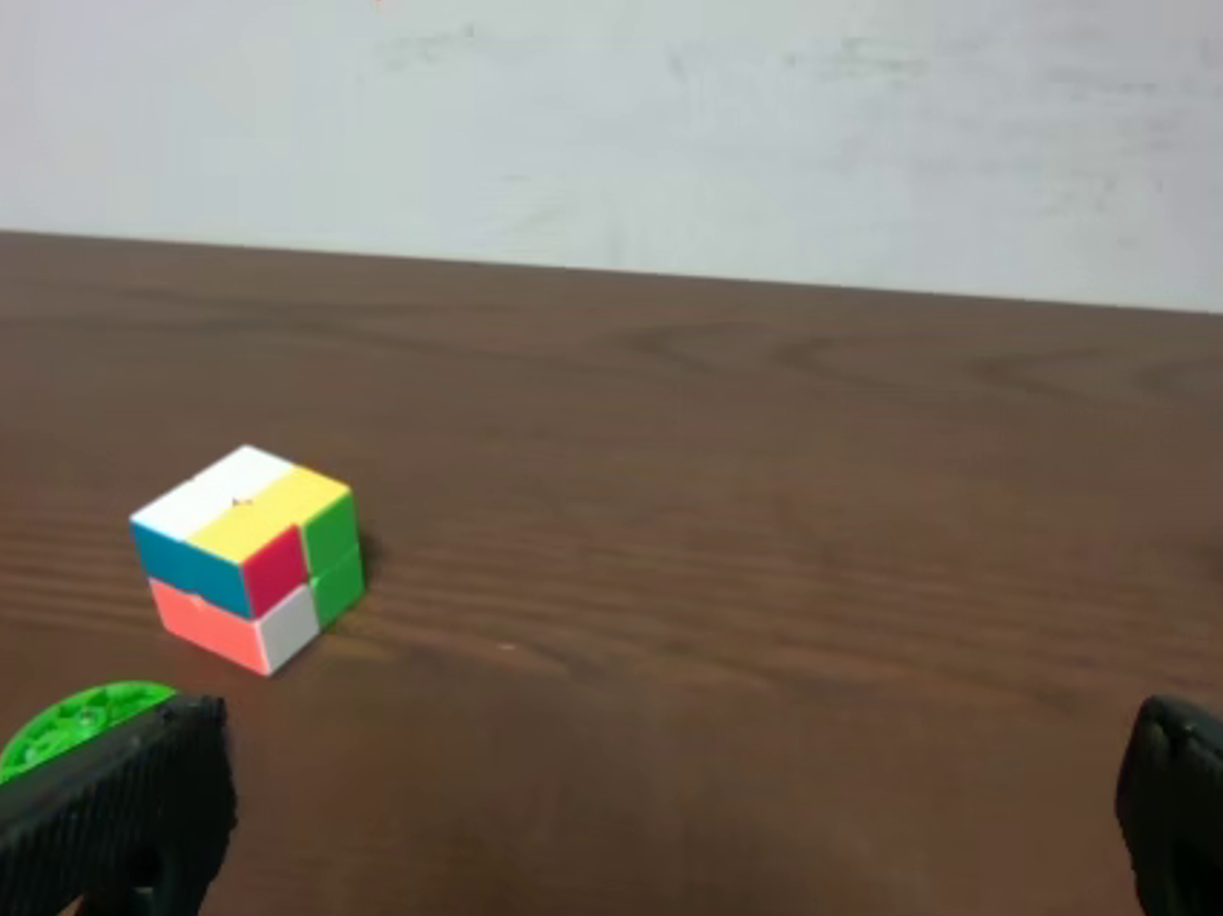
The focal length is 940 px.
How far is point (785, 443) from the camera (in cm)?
45.2
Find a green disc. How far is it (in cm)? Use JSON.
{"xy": [87, 707], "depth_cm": 26.4}
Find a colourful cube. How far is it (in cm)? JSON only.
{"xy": [245, 535], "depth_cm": 29.2}
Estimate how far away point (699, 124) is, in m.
0.557
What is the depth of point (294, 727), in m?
0.295
